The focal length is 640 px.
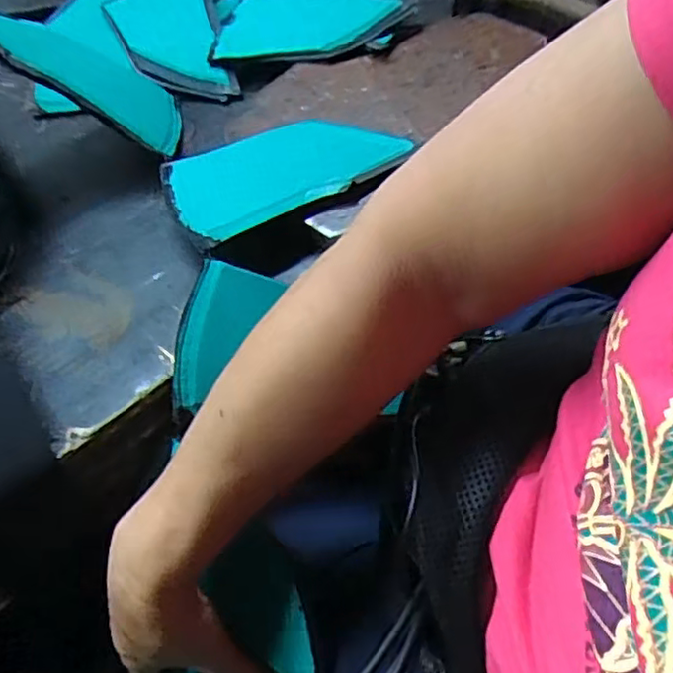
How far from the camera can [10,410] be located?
0.360m

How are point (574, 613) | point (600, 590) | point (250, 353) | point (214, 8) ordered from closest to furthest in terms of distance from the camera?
point (600, 590) < point (574, 613) < point (250, 353) < point (214, 8)

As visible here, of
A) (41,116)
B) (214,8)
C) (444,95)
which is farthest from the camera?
(214,8)

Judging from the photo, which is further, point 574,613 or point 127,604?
point 127,604

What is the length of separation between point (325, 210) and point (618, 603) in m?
0.297

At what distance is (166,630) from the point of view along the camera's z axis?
0.335m

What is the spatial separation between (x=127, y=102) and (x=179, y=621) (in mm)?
367

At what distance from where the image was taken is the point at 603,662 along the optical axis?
19.5cm

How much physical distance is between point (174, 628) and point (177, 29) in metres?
0.492

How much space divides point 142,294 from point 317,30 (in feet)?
0.900

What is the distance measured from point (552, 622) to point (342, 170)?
302 mm

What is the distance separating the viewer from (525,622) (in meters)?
0.274

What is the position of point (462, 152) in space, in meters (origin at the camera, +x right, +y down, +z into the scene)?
(0.049, -0.072, 0.252)

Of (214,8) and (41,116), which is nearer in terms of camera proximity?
(41,116)

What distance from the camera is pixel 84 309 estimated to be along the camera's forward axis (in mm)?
424

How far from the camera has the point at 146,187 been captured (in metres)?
0.491

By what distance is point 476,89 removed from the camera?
0.489m

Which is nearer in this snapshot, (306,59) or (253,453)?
(253,453)

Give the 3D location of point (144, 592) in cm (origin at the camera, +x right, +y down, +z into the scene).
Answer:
(-9.6, 12.9, 32.4)

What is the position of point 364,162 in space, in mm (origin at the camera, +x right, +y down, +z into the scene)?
(19, -118, 437)

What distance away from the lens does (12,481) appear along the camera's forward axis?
0.353m

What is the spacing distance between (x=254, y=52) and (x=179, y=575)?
1.357 ft

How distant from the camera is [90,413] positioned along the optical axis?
1.228 feet
